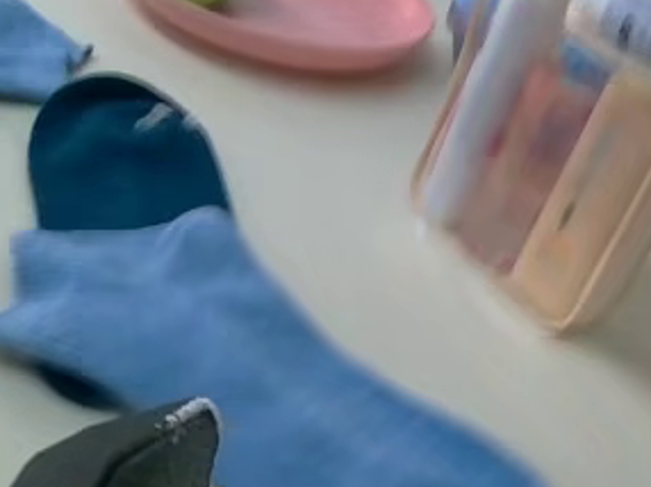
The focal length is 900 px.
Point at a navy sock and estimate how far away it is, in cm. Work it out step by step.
Position in the image: (124, 149)
Opposite edges: (27, 166), (207, 136)
Apparent size = √((207 - 27)² + (166 - 136)²) = 182 px
Actual size ≈ 7.9 cm
Distance = focal length × actual size / apparent size = 900 × 7.9 / 182 = 39.1 cm
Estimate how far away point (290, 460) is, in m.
0.28
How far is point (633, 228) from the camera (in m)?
0.36
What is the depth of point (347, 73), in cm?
52.6
